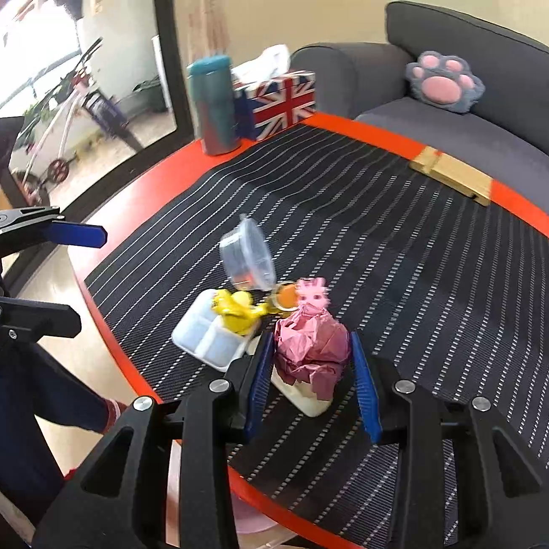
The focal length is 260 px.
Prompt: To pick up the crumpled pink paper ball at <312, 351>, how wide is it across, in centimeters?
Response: To grasp the crumpled pink paper ball at <312, 351>, the gripper must open about 3.6 centimeters.

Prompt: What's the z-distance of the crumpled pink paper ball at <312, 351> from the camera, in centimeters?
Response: The range from the camera to the crumpled pink paper ball at <312, 351> is 10.9 centimeters.

